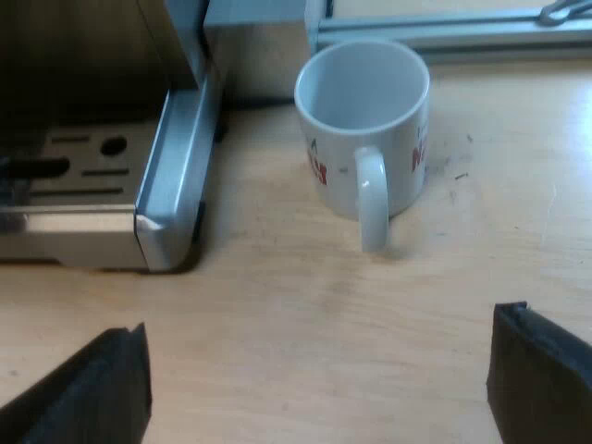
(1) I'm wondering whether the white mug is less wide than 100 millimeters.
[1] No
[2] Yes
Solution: 2
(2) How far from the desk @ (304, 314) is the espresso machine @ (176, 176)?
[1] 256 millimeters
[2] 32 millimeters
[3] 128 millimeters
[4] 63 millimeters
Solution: 3
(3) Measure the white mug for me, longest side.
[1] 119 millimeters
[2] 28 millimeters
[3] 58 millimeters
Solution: 1
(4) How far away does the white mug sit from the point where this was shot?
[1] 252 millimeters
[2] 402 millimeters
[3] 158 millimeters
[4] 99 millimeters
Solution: 2
